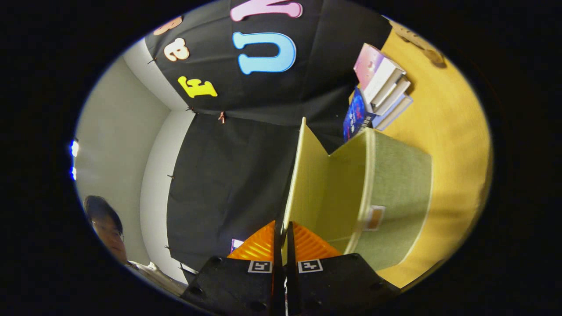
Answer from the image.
pixel x=247, y=247 camera range - 87 millimeters
depth of pixel x=300, y=246 - 90 millimeters
direct distance pixel x=367, y=201–pixel x=332, y=252 - 90 millimeters
camera range to pixel x=208, y=162 - 1186 millimeters
farther item, pixel x=367, y=201 vs pixel x=214, y=186 - Pixel x=214, y=186
measured depth of pixel x=332, y=252 - 78 millimeters
pixel x=247, y=247 to pixel x=208, y=162 straight line - 1293 millimeters
camera depth of pixel x=230, y=200 - 1048 millimeters
